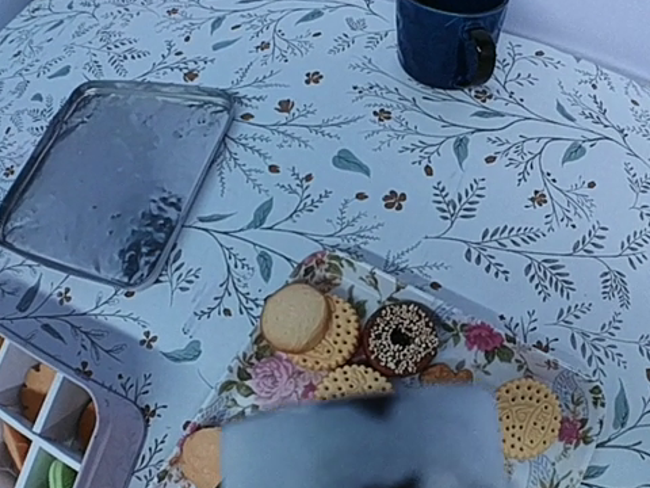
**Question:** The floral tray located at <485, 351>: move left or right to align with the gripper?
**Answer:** left

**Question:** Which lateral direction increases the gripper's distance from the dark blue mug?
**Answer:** left

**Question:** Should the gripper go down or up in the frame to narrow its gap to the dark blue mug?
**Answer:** up

